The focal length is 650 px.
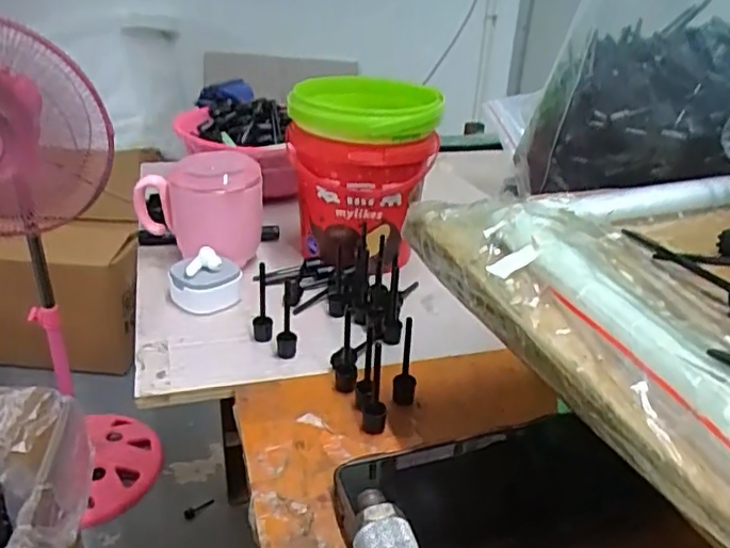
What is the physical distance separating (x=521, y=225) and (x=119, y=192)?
1086 millimetres

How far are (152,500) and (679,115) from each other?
3.809ft

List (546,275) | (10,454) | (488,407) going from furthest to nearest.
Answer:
(10,454), (488,407), (546,275)

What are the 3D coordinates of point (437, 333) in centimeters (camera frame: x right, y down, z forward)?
(5.9, 4.8, 53.0)

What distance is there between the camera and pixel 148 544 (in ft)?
3.805

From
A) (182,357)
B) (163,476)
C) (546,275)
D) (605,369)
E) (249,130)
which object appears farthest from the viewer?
(163,476)

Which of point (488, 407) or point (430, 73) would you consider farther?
point (430, 73)

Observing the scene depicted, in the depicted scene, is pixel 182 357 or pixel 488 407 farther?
pixel 182 357

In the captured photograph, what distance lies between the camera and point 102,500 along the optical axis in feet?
4.036

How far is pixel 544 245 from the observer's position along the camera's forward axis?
1.027 feet

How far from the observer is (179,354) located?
0.472 metres

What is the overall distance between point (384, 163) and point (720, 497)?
387 mm

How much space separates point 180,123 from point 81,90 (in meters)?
0.329

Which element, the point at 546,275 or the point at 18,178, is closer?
the point at 546,275

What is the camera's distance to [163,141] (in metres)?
1.474

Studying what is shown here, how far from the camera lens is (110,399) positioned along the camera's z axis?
5.030 ft

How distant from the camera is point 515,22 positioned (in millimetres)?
1801

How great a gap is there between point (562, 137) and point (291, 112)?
225 mm

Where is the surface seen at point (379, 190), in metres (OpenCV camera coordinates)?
(0.013, -0.070, 0.543)

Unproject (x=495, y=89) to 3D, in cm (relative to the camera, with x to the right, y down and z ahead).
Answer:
(37.9, -53.9, 188.9)

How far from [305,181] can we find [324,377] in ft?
0.598

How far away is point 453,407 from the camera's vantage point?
42.2cm

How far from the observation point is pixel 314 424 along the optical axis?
0.408 m
